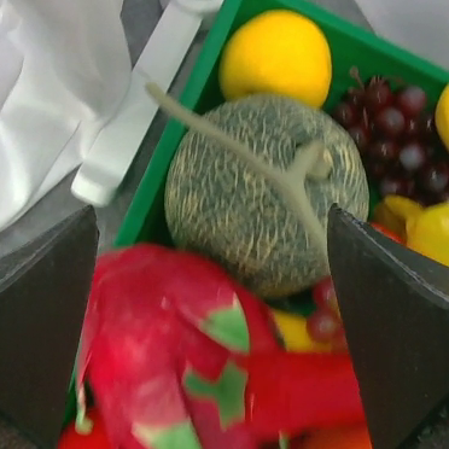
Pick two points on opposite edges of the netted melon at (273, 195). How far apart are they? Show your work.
Physical size ≈ 11.2 cm
Endpoints: (166, 187), (367, 203)
Size in the image = sqrt((367 - 166)^2 + (203 - 187)^2) = 202 px
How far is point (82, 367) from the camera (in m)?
0.207
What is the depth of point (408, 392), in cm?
8.8
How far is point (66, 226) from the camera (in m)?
0.129
